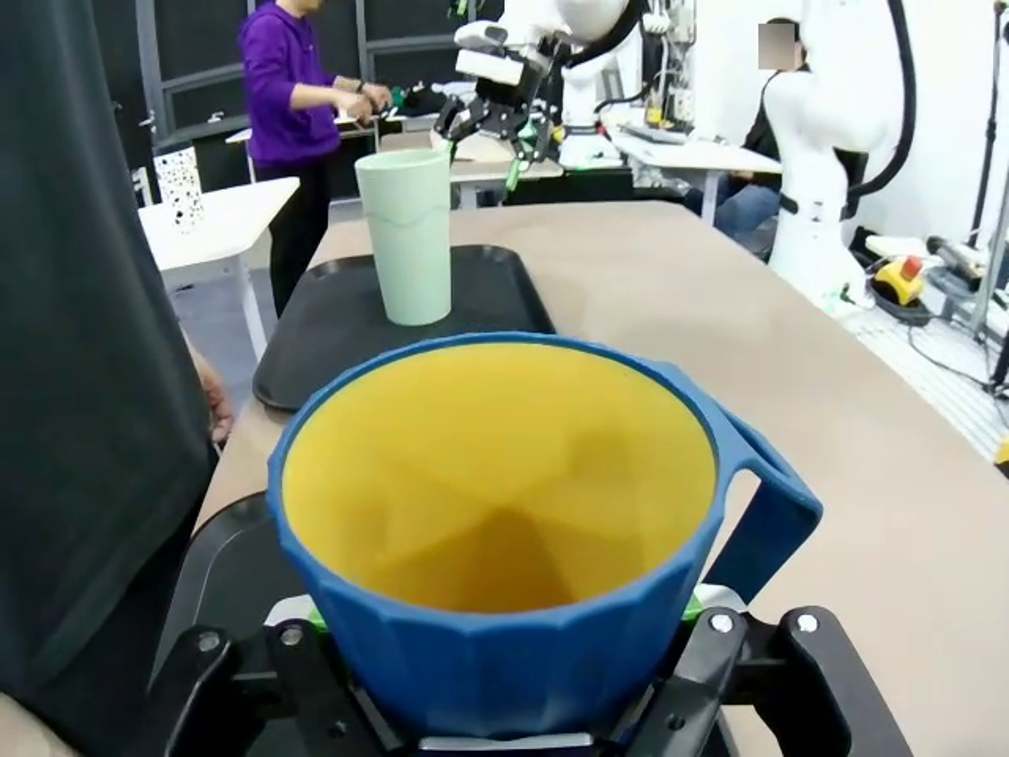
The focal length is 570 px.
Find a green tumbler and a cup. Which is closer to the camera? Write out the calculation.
Green tumbler: pixel (401, 182), depth ≈ 45.8 cm
Cup: pixel (498, 503), depth ≈ 14.2 cm
Depths: 14.2 < 45.8
Closer: cup
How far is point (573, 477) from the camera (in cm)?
13.5
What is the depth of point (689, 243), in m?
0.74
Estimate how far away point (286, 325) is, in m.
0.55
